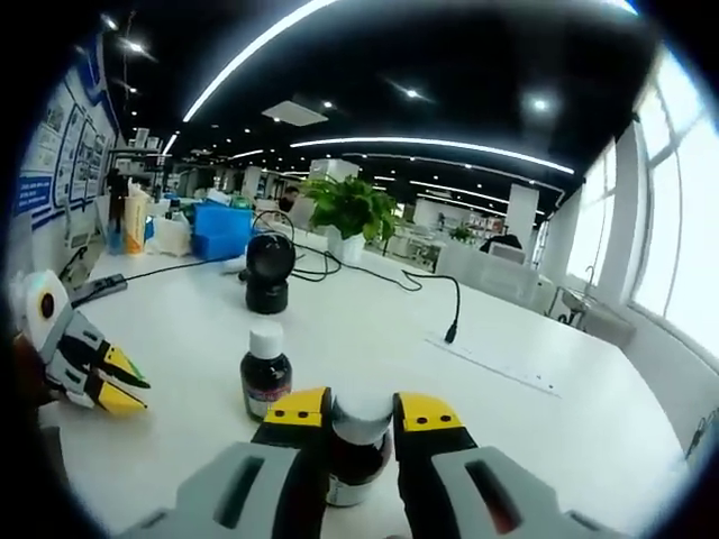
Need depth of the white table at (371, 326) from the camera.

Approximately 0.439m.

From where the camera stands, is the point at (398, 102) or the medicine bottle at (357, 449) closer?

The medicine bottle at (357, 449), I think.

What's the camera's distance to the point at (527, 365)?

Close to 0.382m.

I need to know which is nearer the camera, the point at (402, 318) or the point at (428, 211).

I'd say the point at (402, 318).

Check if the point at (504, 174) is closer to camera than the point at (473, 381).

Nope.

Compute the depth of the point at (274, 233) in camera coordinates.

Approximately 0.375m.

